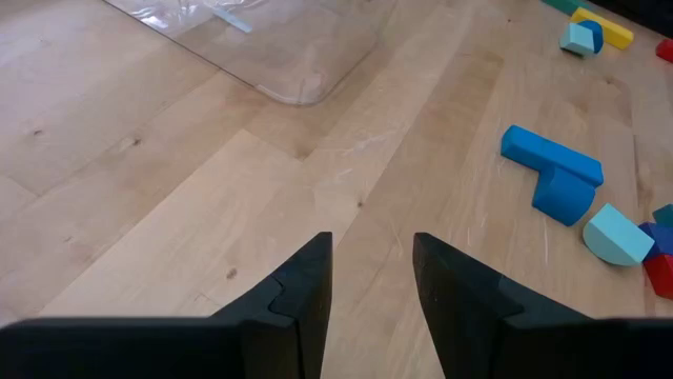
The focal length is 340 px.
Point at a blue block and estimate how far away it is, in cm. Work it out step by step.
Position in the image: (529, 148)
Edges: (503, 138), (602, 181)
Span in pixels = √((602 − 503)² + (181 − 138)²) = 108 px
True span ≈ 7.8 cm
Distance = focal length × true span / span in pixels = 340 × 7.8 / 108 = 24.6 cm
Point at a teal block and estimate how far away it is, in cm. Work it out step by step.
Position in the image: (620, 243)
Edges: (601, 258), (630, 222)
Span in pixels = √((630 − 601)² + (258 − 222)²) = 46 px
True span ≈ 3.1 cm
Distance = focal length × true span / span in pixels = 340 × 3.1 / 46 = 22.9 cm
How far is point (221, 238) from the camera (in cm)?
17.9
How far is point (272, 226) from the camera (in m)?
0.189
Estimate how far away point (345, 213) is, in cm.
20.5
